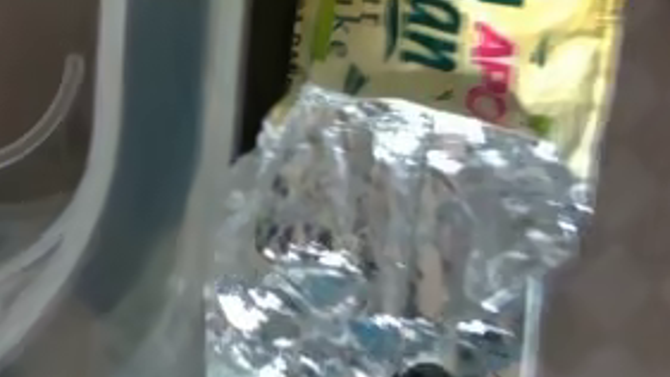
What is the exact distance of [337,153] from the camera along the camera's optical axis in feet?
0.443

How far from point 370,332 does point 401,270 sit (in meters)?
0.012

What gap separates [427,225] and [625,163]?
0.042m

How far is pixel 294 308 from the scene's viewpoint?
0.436 ft

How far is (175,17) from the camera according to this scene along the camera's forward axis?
0.132 meters

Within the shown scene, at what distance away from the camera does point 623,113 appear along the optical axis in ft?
0.506

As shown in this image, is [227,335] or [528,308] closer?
[227,335]

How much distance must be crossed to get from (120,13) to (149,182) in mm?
31

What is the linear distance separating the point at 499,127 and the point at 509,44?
1.5cm

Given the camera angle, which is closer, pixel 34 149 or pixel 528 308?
pixel 34 149

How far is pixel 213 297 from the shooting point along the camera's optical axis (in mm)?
128

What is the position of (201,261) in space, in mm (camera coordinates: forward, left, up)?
(127, 22, -12)

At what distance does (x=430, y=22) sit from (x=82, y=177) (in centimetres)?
6.5

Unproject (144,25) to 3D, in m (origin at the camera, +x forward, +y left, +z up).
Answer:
(0.131, 0.033, 0.028)

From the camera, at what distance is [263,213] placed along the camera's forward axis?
0.130m

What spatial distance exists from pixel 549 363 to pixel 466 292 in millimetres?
23

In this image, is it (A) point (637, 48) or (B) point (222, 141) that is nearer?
(B) point (222, 141)

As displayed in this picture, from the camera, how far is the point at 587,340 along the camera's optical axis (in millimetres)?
154

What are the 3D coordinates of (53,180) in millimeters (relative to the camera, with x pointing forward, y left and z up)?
(127, 48, 1)

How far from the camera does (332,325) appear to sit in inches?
5.32

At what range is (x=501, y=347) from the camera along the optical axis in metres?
0.148
